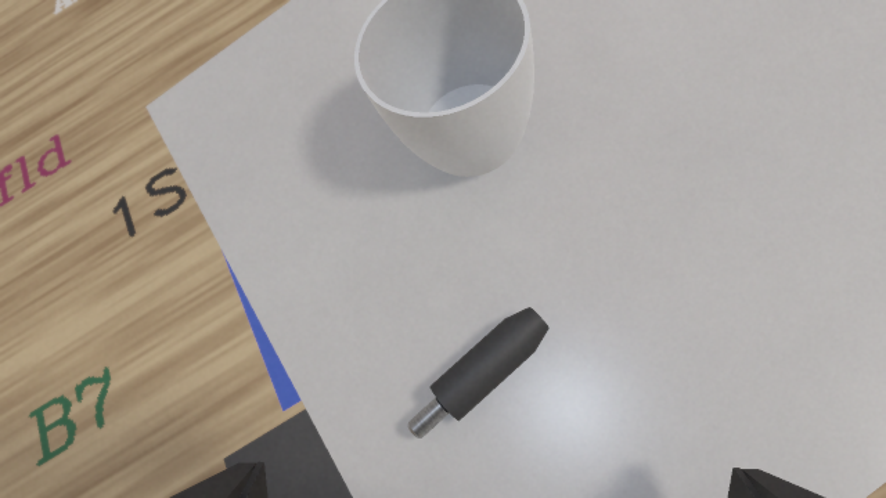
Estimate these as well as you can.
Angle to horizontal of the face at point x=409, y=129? around 88°
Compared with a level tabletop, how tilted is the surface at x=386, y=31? around 89°
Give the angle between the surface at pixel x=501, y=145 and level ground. around 79°
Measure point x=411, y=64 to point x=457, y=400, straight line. around 3.9 inches
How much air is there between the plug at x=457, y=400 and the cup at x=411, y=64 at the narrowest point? around 1.7 inches
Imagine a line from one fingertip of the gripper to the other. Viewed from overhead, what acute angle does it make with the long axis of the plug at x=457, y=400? around 40°
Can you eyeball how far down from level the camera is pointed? around 65°
